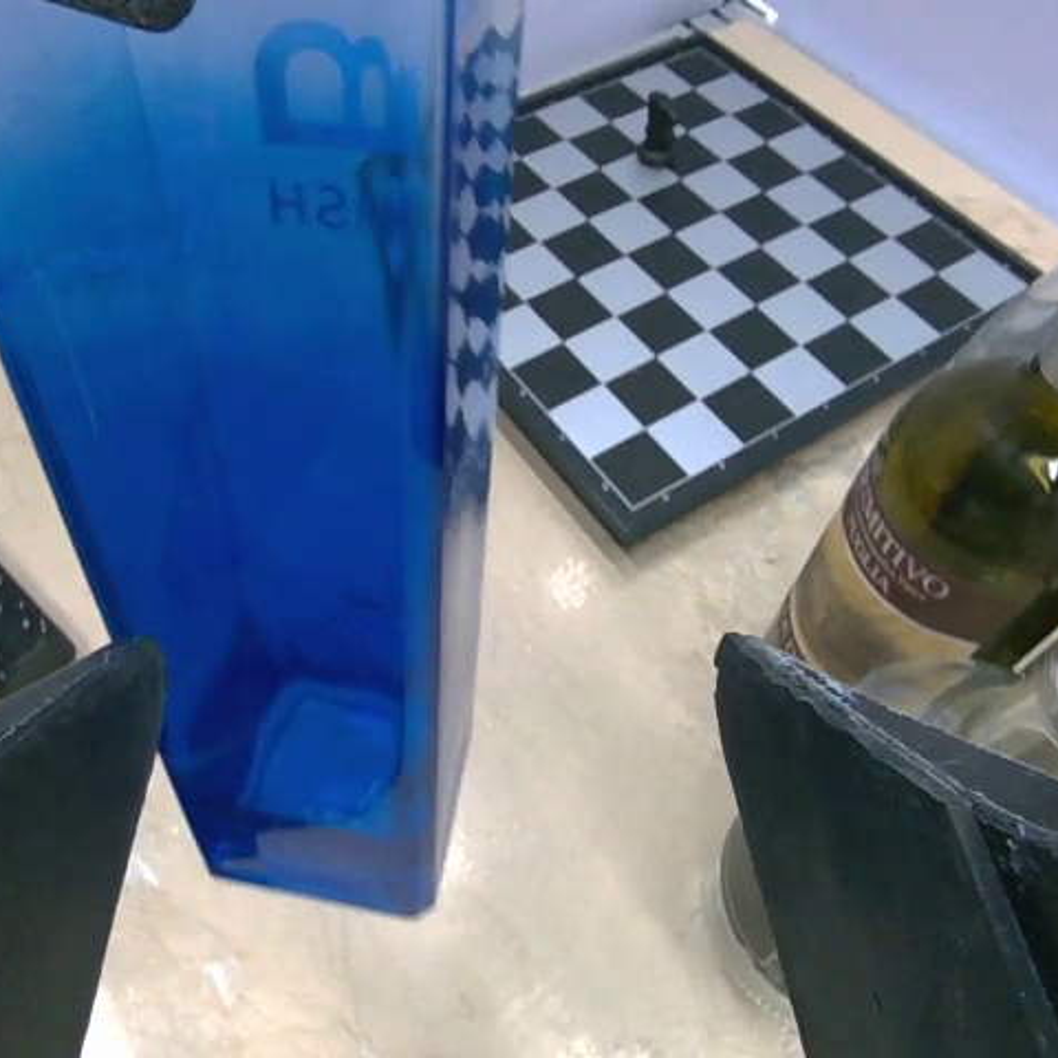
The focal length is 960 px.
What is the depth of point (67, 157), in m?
0.089
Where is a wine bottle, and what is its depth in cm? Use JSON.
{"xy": [1006, 497], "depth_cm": 25.3}
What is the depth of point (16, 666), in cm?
41.7
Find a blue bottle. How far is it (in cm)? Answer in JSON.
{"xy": [221, 181], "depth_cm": 9.0}
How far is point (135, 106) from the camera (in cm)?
8.5
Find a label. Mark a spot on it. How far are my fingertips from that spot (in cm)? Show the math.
Where the fingertips would meet: at (431, 712), depth ≈ 14.8 cm
Label: at (959, 611), depth ≈ 27.2 cm
Forward = object depth - fingertip depth = 27.2 - 14.8 = 12.4 cm
Right of the fingertips ≈ 15.0 cm
Down from the fingertips ≈ -0.6 cm
Total distance = sqrt(forward^2 + right^2 + down^2) = sqrt(12.4^2 + 15.0^2 + (-0.6)^2) = 19.5 cm
